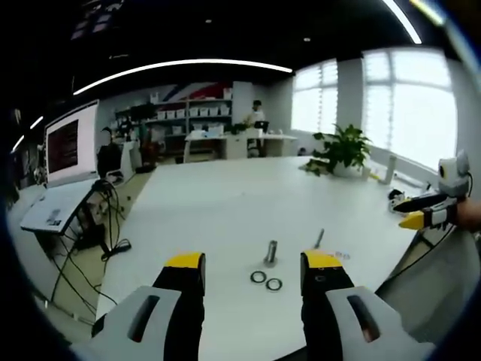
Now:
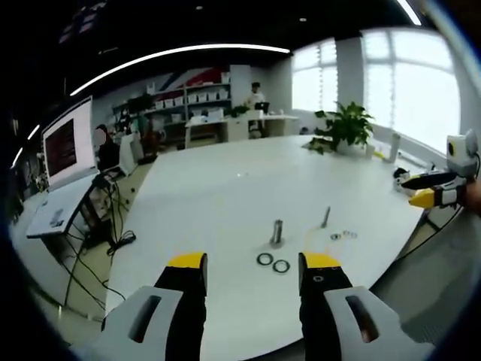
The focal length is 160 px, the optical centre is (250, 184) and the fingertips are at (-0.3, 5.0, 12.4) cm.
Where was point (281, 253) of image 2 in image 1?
[274, 272]
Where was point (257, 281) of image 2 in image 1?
[251, 297]
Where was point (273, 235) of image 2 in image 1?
[267, 255]
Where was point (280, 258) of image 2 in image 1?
[273, 276]
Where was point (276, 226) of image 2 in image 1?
[270, 245]
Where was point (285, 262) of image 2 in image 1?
[277, 280]
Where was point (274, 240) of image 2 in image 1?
[268, 259]
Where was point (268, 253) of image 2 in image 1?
[262, 271]
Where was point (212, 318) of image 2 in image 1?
[207, 328]
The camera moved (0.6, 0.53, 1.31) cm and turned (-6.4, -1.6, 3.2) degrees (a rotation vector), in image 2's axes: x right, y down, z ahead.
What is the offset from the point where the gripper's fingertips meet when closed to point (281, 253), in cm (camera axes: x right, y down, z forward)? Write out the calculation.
In image 1: (274, 272)
Lens distortion: too large to triangulate
Depth by eye ~ 31.6 cm
Right of the camera ~ 6.6 cm
Down from the camera ~ 15.0 cm
From the fingertips = (right, down, depth) - fingertips = (6.6, 15.0, 31.6) - (-0.3, 5.0, 12.4) = (6.9, 10.0, 19.2) cm
Between the fingers? no
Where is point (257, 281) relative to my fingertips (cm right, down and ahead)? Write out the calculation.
In image 1: (251, 297)
Lens distortion: too large to triangulate
Depth by eye ~ 25.9 cm
Right of the camera ~ 1.3 cm
Down from the camera ~ 18.3 cm
From the fingertips = (right, down, depth) - fingertips = (1.3, 18.3, 25.9) - (-0.3, 5.0, 12.4) = (1.6, 13.3, 13.5) cm
Between the fingers? no
